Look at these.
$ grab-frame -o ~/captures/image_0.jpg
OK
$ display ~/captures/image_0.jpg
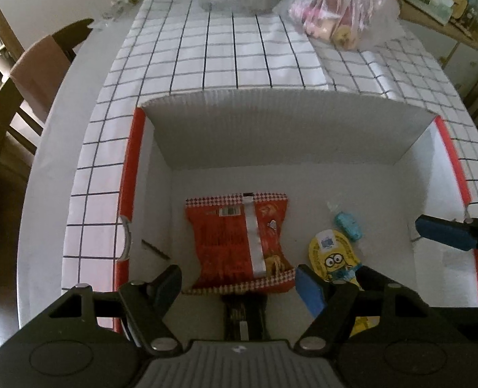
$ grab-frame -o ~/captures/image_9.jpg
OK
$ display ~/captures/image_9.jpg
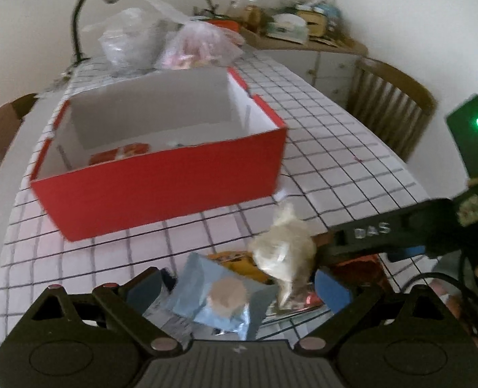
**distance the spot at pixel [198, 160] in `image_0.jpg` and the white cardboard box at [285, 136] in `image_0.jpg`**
9.1 cm

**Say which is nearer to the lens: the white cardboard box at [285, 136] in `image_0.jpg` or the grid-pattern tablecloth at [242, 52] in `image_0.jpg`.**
the white cardboard box

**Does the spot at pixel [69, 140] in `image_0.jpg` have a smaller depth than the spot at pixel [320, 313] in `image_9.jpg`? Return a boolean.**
false

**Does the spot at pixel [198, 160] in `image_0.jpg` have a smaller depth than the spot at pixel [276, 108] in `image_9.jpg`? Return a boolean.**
true

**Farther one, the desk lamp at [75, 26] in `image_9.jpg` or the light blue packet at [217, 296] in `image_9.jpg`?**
the desk lamp

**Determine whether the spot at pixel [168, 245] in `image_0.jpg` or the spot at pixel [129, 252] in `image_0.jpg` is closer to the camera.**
the spot at pixel [129, 252] in `image_0.jpg`

